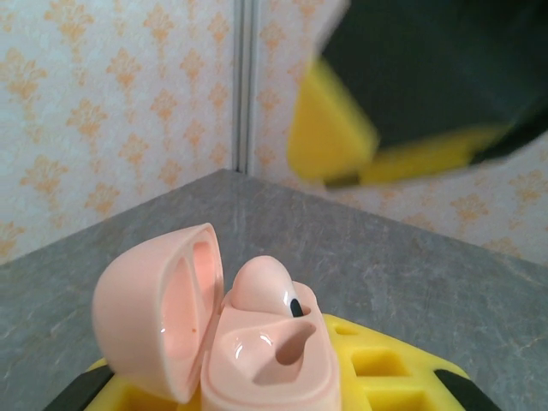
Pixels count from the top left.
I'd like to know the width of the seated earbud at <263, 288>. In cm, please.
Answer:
~1.3 cm
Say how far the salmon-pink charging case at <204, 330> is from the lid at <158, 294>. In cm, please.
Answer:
~2.3 cm
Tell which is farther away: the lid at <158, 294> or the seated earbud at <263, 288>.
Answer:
the seated earbud
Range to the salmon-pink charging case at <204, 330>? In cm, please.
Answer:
~6.7 cm
